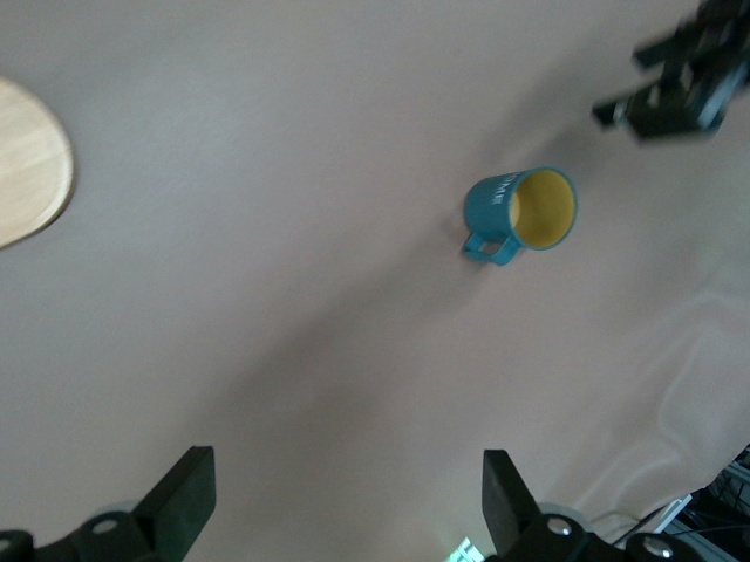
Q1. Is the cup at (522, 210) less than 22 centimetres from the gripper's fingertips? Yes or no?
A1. no

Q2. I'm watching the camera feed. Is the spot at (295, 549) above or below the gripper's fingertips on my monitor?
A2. below

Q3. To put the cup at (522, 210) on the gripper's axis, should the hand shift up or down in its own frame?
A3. up

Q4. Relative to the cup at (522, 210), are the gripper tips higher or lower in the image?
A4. lower

